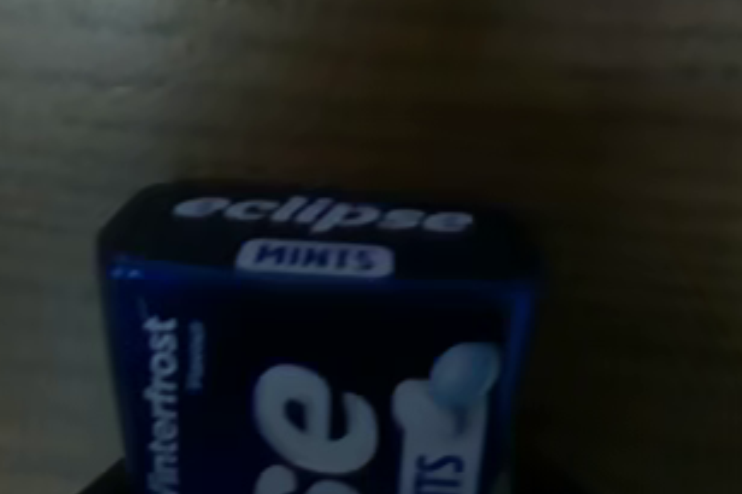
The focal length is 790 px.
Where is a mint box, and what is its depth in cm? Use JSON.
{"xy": [316, 410], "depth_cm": 6.8}
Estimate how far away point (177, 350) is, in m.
0.067
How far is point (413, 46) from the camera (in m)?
0.079
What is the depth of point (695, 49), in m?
0.078
